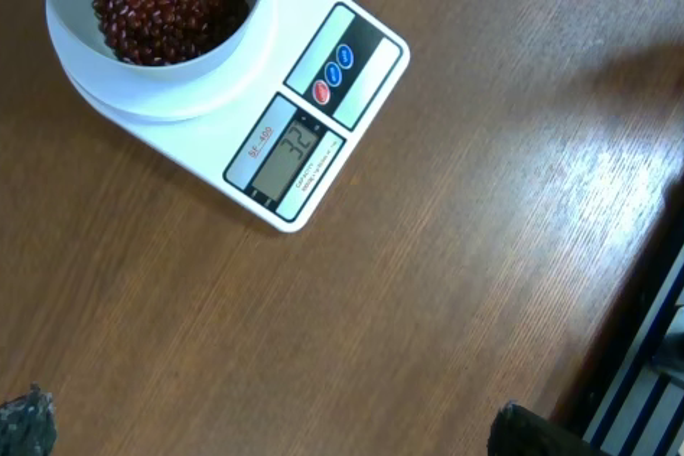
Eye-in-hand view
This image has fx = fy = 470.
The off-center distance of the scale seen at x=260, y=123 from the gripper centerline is 1.2 cm left.
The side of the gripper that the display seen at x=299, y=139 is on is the right.
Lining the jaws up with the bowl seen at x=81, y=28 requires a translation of 10.8 cm left and 7.5 cm up.
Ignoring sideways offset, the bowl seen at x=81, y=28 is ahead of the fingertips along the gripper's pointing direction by 21.3 cm.
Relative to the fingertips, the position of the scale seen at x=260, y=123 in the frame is higher.
